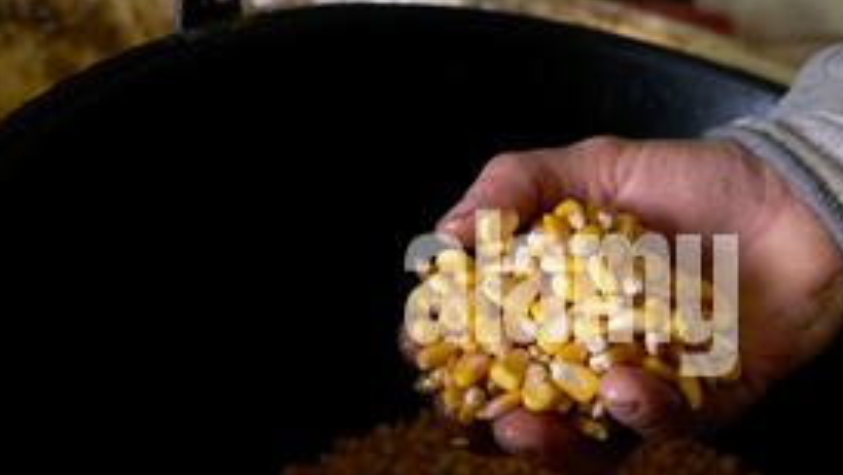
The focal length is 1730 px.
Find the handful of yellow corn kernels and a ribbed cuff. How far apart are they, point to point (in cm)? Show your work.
Handful of yellow corn kernels: pixel (566, 316), depth: about 48.4 cm
Ribbed cuff: pixel (829, 217), depth: about 48.9 cm
Gap across the image: about 7.9 cm
Depth gap = 48.9 - 48.4 = 0.5 cm
Total distance = sqrt(gap across the image^2 + depth gap^2) = sqrt(7.9^2 + 0.5^2) = 7.9 cm
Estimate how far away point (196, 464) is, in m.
0.616
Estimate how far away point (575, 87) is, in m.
0.589
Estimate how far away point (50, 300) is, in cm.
51.6
